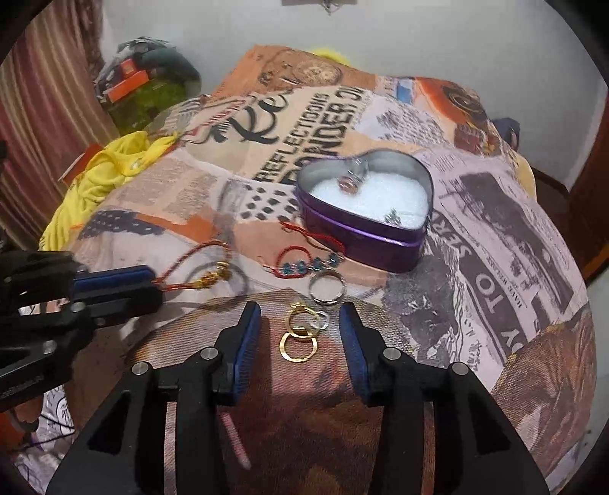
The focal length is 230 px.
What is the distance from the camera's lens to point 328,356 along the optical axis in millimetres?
113

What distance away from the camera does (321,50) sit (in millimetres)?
963

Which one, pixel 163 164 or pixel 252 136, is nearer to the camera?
pixel 163 164

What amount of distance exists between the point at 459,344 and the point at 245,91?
61.6cm

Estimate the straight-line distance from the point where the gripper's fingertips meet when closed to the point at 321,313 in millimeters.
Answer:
13

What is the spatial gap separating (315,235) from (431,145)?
0.730 ft

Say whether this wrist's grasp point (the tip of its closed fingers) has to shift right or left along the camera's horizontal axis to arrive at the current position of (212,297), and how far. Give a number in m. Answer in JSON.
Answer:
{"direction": "left", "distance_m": 0.053}

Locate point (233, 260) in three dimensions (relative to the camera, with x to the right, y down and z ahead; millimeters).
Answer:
(-43, 6, 155)

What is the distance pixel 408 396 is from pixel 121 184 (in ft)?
2.14

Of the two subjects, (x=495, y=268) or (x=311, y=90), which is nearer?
(x=495, y=268)

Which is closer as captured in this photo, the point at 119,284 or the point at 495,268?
the point at 119,284

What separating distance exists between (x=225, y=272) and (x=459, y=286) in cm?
14.9

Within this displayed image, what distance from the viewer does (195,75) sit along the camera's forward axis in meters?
1.20

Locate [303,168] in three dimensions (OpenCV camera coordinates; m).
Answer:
(0.005, -0.062, 0.166)

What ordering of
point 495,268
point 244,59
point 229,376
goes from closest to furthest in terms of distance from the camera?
point 229,376 → point 495,268 → point 244,59

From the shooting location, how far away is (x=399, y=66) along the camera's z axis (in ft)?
3.01

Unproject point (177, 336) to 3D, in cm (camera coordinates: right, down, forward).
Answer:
(-6.7, 4.7, 11.3)

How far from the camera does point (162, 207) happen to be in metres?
0.17

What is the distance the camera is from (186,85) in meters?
1.27

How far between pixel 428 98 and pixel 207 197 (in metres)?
0.61

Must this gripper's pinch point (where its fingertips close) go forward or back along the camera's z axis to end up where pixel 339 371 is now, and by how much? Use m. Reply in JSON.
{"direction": "back", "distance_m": 0.022}

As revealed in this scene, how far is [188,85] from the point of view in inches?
50.61

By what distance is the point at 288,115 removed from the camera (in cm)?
29.0

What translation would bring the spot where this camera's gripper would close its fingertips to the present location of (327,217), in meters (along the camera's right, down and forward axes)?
(0.017, -0.057, 0.009)

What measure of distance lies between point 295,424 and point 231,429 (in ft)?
0.10

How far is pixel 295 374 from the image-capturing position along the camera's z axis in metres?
0.11

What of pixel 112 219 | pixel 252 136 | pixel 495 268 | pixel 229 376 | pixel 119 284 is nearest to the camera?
pixel 229 376
